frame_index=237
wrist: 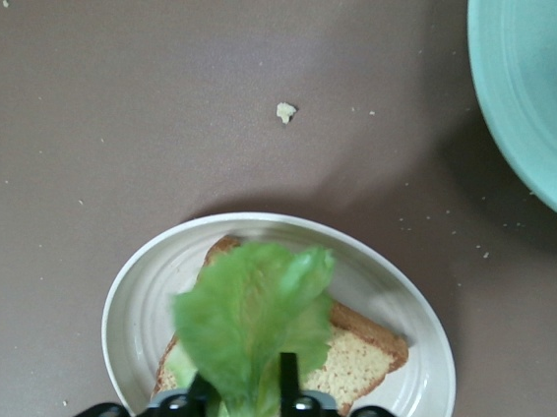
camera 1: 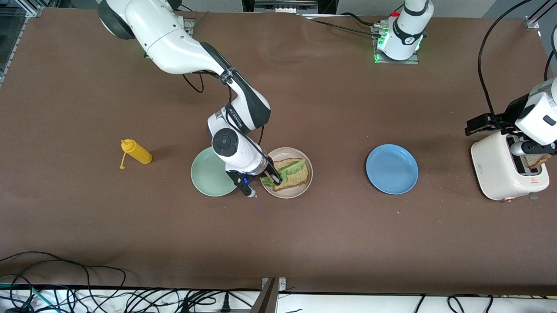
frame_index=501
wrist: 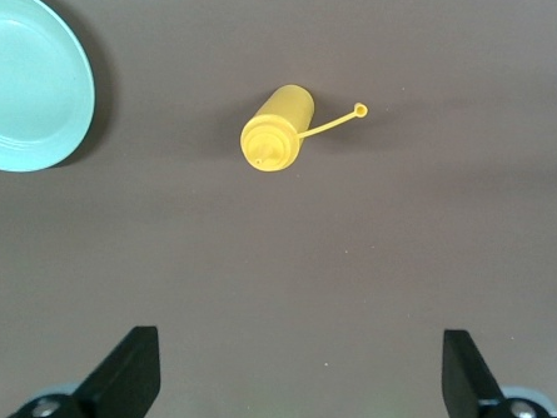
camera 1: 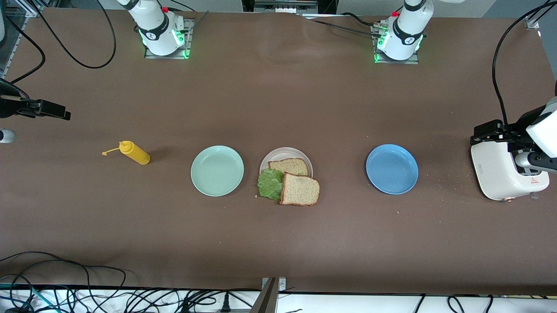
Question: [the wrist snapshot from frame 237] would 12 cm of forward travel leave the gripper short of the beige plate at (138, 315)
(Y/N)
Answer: N

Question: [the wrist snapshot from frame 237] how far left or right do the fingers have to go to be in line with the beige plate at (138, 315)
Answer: Something like 7.3 cm to the left.

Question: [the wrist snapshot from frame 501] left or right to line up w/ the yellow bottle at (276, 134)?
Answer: Confirmed: left.

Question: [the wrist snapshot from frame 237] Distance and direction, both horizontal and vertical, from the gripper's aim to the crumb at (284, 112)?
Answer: About 1.5 cm to the right and 11.7 cm up.

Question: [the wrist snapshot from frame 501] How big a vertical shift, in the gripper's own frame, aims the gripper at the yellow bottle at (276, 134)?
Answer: 5.8 cm up in the tool frame.

